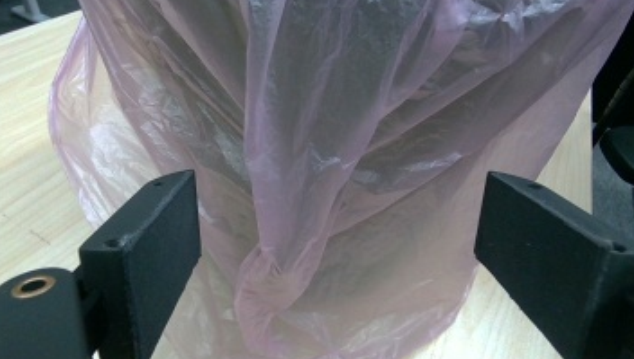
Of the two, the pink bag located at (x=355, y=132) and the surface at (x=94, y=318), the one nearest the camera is the surface at (x=94, y=318).
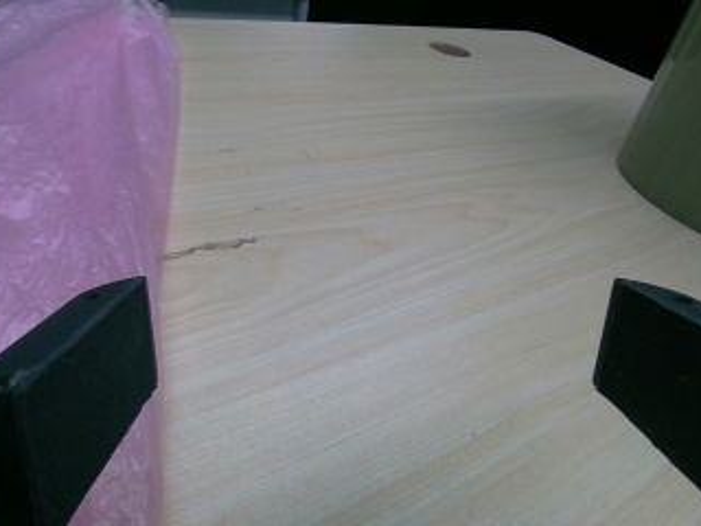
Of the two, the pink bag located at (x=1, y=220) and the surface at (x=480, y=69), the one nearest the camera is the pink bag located at (x=1, y=220).
